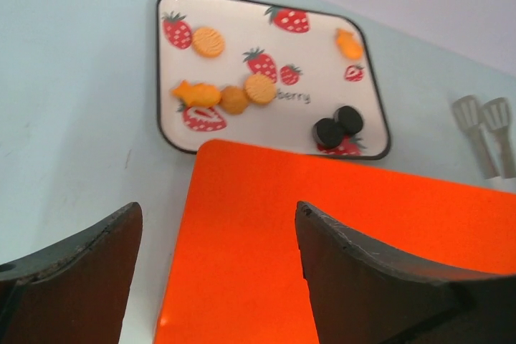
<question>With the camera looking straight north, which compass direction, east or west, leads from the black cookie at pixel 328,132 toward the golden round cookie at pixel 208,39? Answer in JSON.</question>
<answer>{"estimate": "west"}</answer>
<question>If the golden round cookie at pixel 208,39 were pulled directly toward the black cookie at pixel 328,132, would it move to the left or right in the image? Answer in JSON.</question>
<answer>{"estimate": "right"}</answer>
